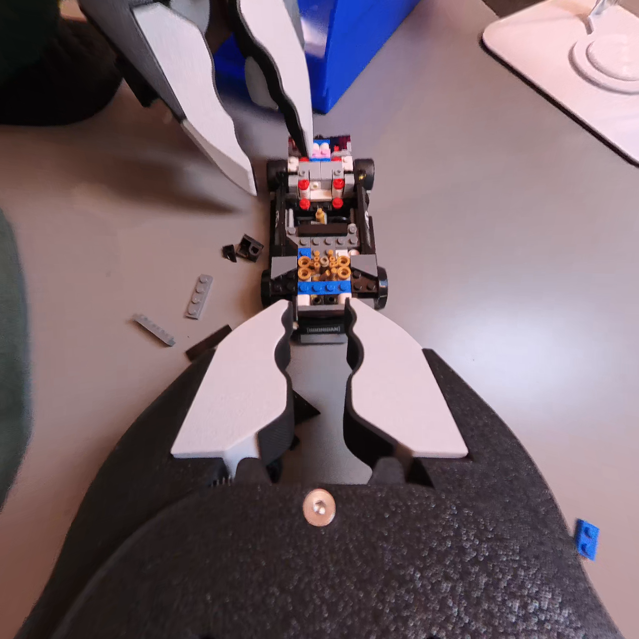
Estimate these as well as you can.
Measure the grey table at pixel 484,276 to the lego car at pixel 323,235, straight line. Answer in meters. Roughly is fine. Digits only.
0.12
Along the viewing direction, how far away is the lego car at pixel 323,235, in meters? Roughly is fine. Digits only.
0.18
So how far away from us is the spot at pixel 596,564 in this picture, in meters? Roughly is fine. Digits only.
0.14
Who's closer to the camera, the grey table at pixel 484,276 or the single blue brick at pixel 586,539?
single blue brick
